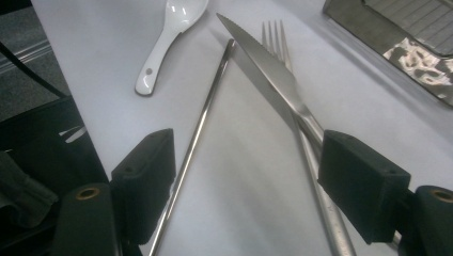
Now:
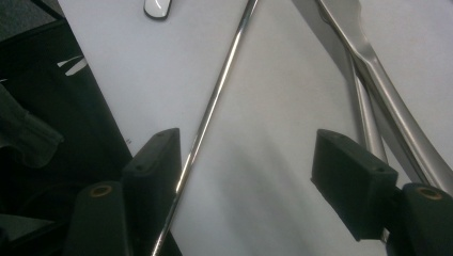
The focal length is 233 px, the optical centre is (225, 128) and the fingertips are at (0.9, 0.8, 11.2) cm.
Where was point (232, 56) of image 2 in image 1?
[203, 119]
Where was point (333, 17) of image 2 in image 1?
[276, 86]
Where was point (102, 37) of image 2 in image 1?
[101, 110]
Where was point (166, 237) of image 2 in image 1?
out of view
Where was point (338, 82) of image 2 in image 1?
[287, 135]
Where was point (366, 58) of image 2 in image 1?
[304, 115]
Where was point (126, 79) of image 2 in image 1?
[118, 142]
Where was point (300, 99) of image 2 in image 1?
[259, 150]
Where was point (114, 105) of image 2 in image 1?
[108, 163]
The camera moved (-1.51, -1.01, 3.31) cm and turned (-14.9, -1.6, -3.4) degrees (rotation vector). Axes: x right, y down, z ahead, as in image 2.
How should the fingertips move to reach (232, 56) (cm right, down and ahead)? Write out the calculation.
Same point in image 1: (203, 119)
Lens distortion: small
With the camera's turn undone = (203, 119) rotated by (14.9, 1.6, 3.4) degrees = (211, 55)
Parallax in x = 211 - 232 = -21 px
Pixels from centre = 211 - 225 = -14 px
Depth = (focal length × move right - pixels from centre × move ahead) / parallax = (233 × (-1.51) - (-14) × 3.31) / (-21) = (-351.83 - (-46.34)) / (-21) = -305.49 / (-21) = 14.5 cm
Right of the camera = (x - centre x) × depth / focal length = (232 - 225) × 14.5 / 233 = 0.4 cm
Down from the camera = (y - centre y) × depth / focal length = (56 - 128) × 14.5 / 233 = -4.5 cm
Offset = (right, down, depth) - fingertips = (0.4, -4.5, 14.5) - (0.9, 0.8, 11.2) = (-0.5, -5.3, 3.3) cm
Is that point where the fingertips would close? no
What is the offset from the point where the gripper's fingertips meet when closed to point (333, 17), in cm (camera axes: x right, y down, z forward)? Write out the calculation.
Same point in image 1: (276, 86)
Lens distortion: small
With the camera's turn undone = (276, 86) rotated by (14.9, 1.6, 3.4) degrees = (292, 22)
Parallax in x = 292 - 333 = -41 px
Pixels from centre = 292 - 225 = 67 px
Depth = (focal length × move right - pixels from centre × move ahead) / parallax = (233 × (-1.51) - 67 × 3.31) / (-41) = (-351.83 - 221.77) / (-41) = -573.6 / (-41) = 14.0 cm
Right of the camera ≈ 6.6 cm
Down from the camera ≈ -6.8 cm
Offset = (right, down, depth) - fingertips = (6.6, -6.8, 14.0) - (0.9, 0.8, 11.2) = (5.7, -7.6, 2.8) cm
Is that point where the fingertips would close? no
